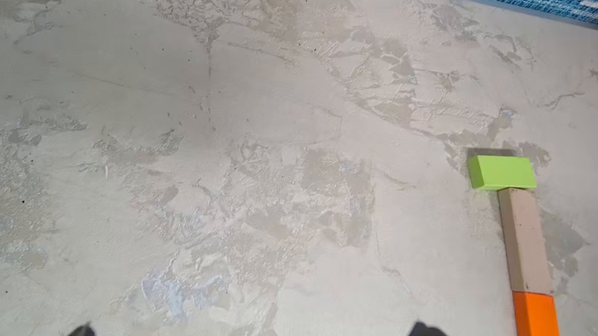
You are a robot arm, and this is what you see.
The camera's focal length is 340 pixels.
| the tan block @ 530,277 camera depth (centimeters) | 30.9 |
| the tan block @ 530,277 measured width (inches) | 1.4 |
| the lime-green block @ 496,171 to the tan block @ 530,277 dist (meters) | 0.094 |
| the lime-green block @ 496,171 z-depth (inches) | 13.2 |
